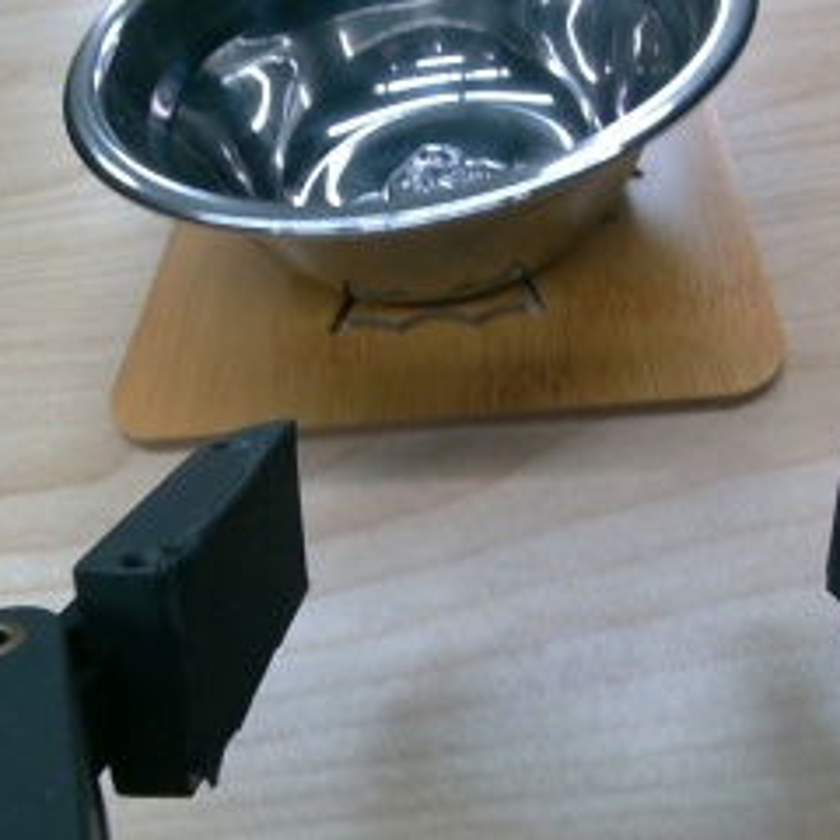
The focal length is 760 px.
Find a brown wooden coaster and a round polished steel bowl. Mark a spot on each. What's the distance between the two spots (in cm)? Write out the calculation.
Brown wooden coaster: at (638, 327), depth ≈ 15.6 cm
Round polished steel bowl: at (407, 134), depth ≈ 20.0 cm
Difference in the image plane ≈ 7.7 cm
Depth difference = 20.0 - 15.6 = 4.4 cm
Total distance = √(difference in the image plane² + depth difference²) = √(7.7² + 4.4²) = 8.9 cm
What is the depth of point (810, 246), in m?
0.168
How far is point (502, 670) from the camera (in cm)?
12.3
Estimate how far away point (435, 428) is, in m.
0.152
